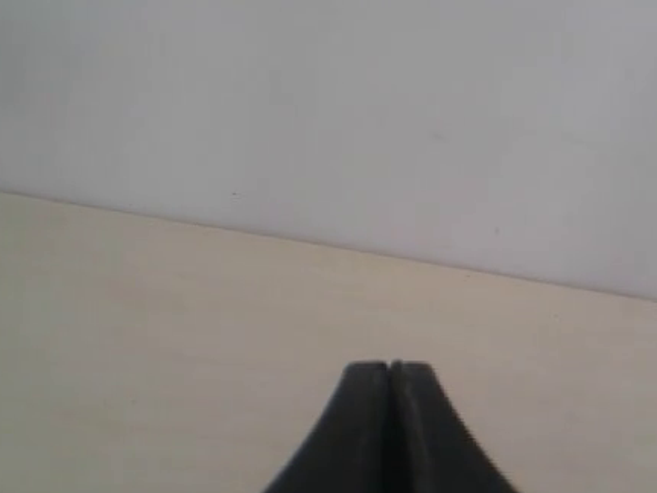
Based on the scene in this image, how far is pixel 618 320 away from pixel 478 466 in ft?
2.075

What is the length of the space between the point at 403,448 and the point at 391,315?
1.682ft

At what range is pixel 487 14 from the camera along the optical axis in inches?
23.28

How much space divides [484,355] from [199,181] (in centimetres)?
29.3

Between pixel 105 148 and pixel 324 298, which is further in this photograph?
pixel 105 148

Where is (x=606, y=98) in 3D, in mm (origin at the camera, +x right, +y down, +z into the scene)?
(238, -127, 624)

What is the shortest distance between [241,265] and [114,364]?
172mm

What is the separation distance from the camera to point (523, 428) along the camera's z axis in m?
0.495

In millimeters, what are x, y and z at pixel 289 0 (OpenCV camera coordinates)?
(-31, -195, 592)

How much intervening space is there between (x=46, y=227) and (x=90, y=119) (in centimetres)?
9.7

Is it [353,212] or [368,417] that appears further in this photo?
[353,212]

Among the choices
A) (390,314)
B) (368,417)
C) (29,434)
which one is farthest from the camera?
(390,314)

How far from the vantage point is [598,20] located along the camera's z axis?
0.591 meters

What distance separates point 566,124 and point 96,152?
0.409m

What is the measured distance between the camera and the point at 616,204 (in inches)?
26.57

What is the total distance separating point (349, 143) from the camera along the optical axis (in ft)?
2.142

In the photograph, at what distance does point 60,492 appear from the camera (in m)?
0.388

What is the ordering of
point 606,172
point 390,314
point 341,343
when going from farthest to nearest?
point 606,172
point 390,314
point 341,343

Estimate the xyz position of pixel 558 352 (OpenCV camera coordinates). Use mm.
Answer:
(186, 85, 596)

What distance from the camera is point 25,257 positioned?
1.928ft

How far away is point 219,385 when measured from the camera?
483 mm

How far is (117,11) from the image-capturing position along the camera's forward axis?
0.603 metres

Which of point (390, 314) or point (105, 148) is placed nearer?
point (390, 314)
